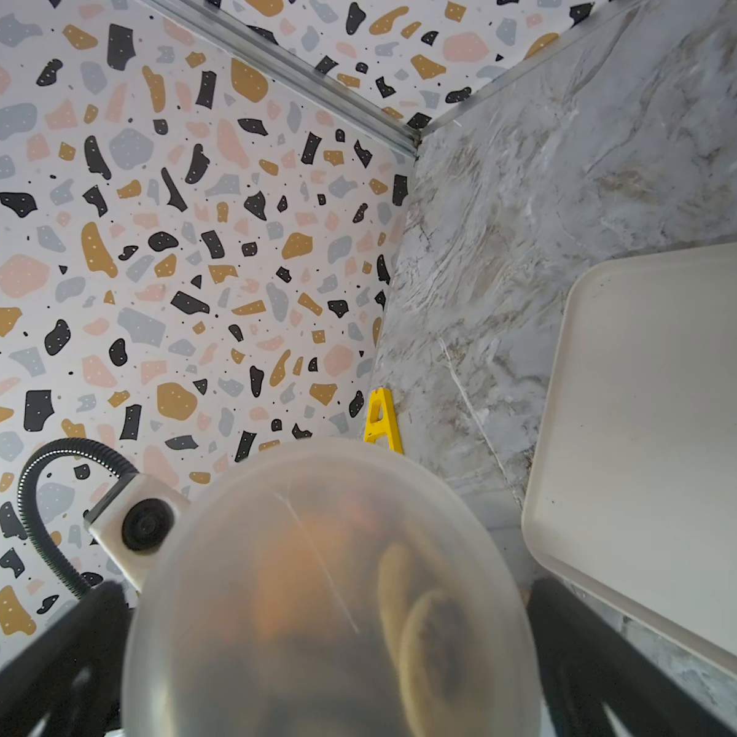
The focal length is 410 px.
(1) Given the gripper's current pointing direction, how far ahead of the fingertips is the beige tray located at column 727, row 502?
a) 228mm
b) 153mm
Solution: b
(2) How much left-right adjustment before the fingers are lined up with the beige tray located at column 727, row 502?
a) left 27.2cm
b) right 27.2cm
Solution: b
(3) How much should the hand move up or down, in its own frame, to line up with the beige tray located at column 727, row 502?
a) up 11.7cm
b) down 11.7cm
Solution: b
